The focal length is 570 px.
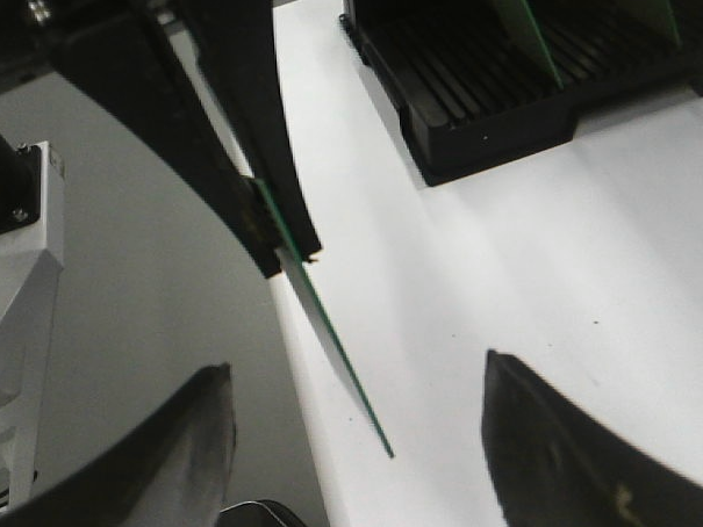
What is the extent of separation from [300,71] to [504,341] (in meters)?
0.272

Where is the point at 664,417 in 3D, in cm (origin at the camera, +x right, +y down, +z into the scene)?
(13.3, 6.5, 25.0)

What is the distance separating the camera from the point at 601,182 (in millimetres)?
330

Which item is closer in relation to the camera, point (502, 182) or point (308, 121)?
point (502, 182)

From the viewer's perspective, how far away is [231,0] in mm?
126

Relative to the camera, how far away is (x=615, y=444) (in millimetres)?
81

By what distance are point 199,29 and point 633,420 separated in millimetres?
232

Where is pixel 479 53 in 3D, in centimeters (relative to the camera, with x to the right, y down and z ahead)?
(8.2, -13.5, 36.8)

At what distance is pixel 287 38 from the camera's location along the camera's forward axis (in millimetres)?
470

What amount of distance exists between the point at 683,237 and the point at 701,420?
0.100 metres

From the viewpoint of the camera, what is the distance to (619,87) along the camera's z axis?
0.339 metres

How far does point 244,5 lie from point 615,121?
0.294m

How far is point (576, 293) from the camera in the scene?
29.1cm

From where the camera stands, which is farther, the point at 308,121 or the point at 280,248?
the point at 308,121

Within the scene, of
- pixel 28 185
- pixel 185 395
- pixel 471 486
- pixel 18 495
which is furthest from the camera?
pixel 18 495

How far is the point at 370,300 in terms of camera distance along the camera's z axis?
1.003 ft

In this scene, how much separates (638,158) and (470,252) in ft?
0.388

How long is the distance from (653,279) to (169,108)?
25.3cm

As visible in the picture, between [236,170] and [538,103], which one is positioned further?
[538,103]

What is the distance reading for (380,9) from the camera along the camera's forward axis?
426mm

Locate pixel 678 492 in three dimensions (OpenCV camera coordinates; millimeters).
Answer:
(38, 27, 69)

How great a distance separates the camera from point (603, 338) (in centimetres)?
27.5

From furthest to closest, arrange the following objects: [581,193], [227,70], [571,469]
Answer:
[581,193] → [227,70] → [571,469]
